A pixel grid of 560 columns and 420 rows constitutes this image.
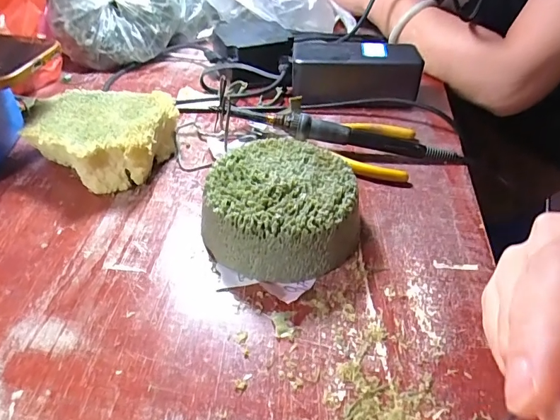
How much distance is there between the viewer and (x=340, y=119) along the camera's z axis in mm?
421

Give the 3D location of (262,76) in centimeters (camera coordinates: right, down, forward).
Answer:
(-1.8, -14.3, 44.2)

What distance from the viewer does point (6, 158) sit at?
364 millimetres

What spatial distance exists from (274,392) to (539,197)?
0.652 metres

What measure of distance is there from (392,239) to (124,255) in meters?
0.187

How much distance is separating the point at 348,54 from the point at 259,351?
30.6 centimetres

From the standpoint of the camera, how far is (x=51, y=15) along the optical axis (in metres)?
0.468

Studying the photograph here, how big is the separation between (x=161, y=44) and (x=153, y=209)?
0.279 m

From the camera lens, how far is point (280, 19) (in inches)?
19.60

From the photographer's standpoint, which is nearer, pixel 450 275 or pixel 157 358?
pixel 157 358

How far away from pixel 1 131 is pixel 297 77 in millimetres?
275

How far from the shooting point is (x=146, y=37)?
0.486 meters

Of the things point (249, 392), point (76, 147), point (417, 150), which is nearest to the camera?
point (249, 392)

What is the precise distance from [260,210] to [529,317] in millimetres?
166

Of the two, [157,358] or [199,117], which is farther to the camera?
[199,117]

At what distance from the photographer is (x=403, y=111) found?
1.407 ft

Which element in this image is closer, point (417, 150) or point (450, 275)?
point (450, 275)

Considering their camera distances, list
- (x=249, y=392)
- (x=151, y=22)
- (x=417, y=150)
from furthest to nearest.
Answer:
(x=151, y=22)
(x=417, y=150)
(x=249, y=392)

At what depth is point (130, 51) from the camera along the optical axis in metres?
0.485

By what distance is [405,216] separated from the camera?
0.313m

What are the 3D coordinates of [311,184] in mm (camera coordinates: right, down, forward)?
(21, -16, 272)

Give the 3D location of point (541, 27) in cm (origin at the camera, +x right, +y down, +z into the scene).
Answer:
(26.2, -18.4, 41.7)

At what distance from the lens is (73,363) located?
22.5 cm
